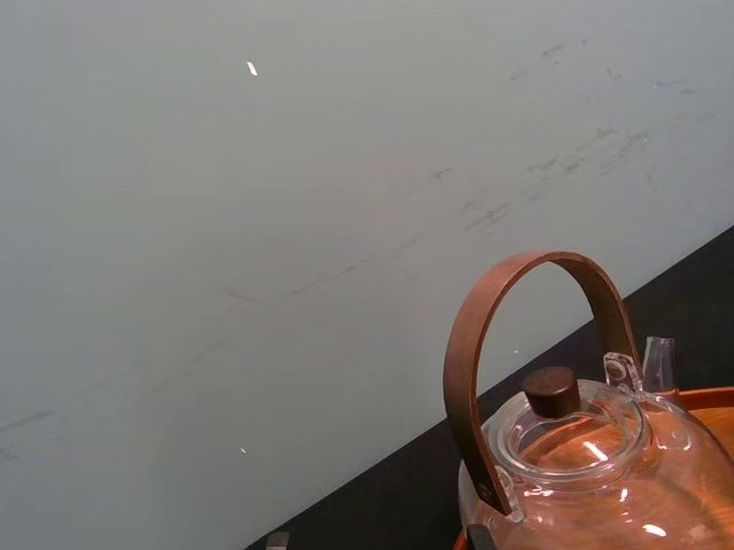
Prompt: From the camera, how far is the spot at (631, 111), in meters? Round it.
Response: 0.46 meters

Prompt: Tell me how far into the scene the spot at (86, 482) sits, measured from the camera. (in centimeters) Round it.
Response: 38 centimeters

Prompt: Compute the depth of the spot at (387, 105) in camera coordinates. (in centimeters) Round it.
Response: 40 centimeters

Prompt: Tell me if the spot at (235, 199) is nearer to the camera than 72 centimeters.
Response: yes

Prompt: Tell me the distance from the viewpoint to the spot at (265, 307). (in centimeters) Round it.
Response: 40 centimeters

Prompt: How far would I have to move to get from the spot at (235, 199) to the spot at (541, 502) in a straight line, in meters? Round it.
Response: 0.31 meters

